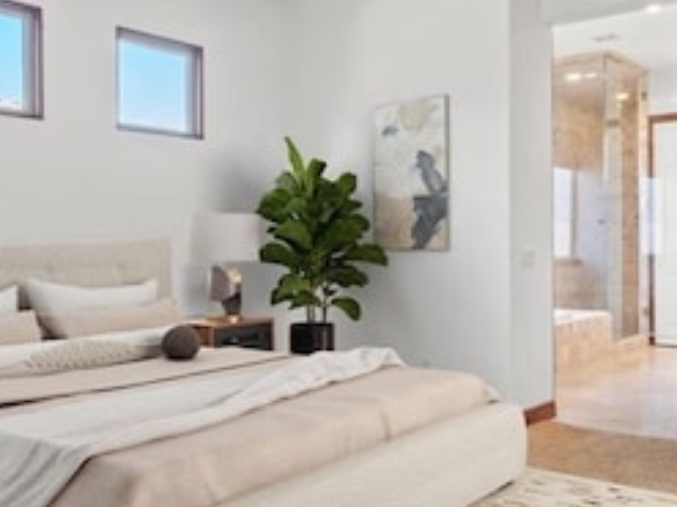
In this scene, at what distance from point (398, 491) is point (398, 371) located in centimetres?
76

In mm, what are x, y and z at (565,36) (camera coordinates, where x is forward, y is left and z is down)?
(7140, -2017, -1907)

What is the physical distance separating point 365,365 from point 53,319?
1.68 m

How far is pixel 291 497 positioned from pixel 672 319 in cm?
713

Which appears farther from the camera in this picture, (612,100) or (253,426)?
(612,100)

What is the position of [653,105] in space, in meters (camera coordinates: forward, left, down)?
(8.66, -3.41, -1.59)

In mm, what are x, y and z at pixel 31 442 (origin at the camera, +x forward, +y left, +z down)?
(2476, 857, 534)

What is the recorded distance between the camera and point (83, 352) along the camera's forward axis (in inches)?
151

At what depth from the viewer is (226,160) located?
588 centimetres

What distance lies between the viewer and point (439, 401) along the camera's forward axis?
3.37 meters

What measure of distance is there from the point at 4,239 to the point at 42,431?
2392 millimetres

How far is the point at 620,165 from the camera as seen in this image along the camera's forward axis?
323 inches

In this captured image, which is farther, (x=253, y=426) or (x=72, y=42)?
(x=72, y=42)

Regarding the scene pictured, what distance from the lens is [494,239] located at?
5.08 m

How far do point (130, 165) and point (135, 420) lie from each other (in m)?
2.91

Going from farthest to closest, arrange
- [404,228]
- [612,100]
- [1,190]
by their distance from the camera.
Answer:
[612,100] → [404,228] → [1,190]

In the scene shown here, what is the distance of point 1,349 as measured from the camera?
3695 millimetres

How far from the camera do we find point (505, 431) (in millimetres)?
3588

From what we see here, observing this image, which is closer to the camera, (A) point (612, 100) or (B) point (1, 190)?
(B) point (1, 190)

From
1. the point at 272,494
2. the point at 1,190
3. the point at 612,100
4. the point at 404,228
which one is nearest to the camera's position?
the point at 272,494

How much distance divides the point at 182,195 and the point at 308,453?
3.21 meters

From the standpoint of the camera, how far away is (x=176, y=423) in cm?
263

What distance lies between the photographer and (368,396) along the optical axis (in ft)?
10.4
